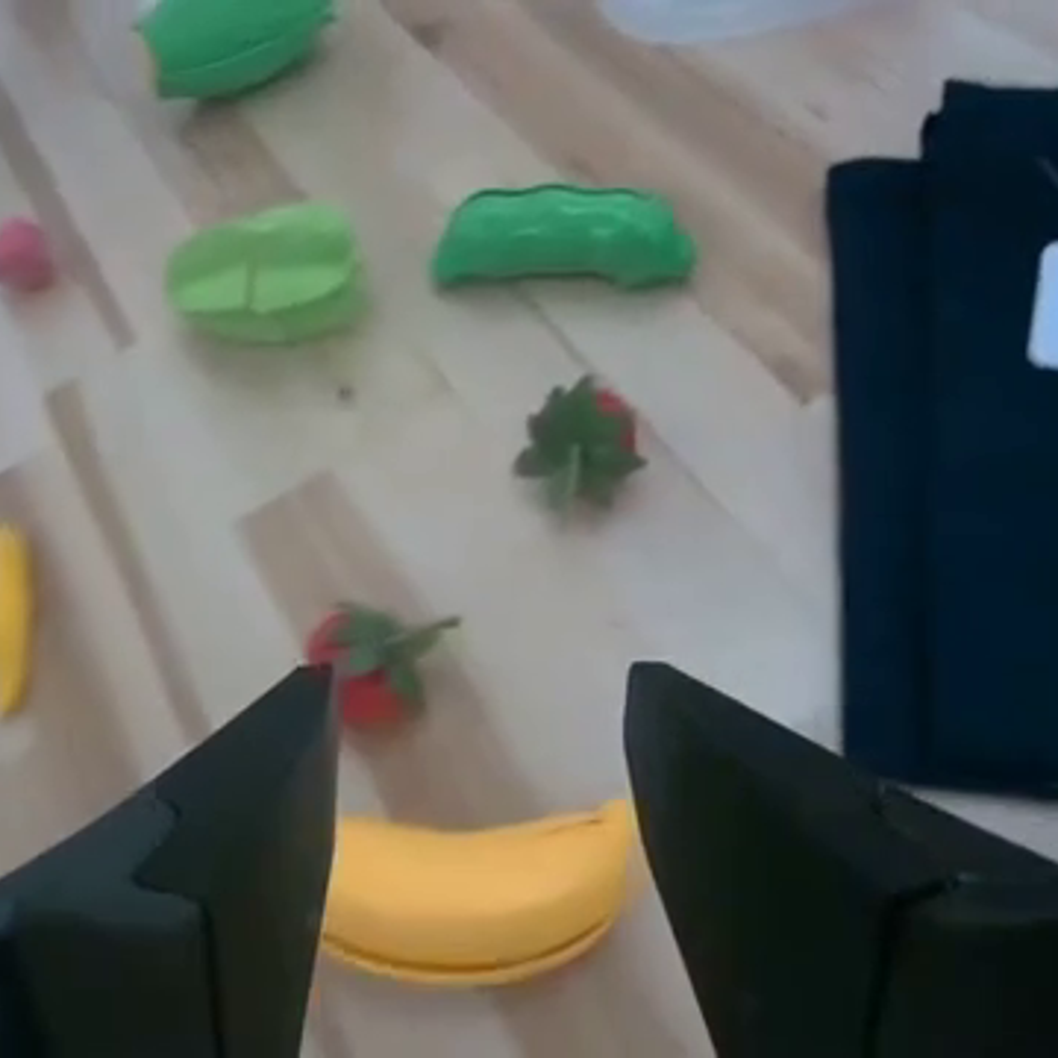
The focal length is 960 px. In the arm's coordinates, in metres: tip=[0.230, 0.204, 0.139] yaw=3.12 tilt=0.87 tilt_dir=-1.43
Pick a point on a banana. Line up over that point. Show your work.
Banana: at (465, 889)
Where the gripper would land: (551, 877)
Gap right in the image: about -0.020 m
Gap up in the image: about -0.002 m
Image right, in the arm's axes = (cos(yaw), sin(yaw)) = (cos(3.12), sin(3.12)) = (-1.000, 0.022)
Image up, in the arm's axes = (-sin(yaw), cos(yaw)) = (-0.022, -1.000)
Move = gap right * image right + gap up * image up = -0.020 * (-1.000, 0.022) + (-0.002) * (-0.022, -1.000) = (0.020, 0.002) m
Target = tip + move = (0.230, 0.204) + (0.020, 0.002) = (0.250, 0.206) m
Distance to move = sqrt(0.020^2 + 0.002^2) = 0.02010 m
Lined up before the move (within 0.02 m)? 0.02010 >= 0.02, so no
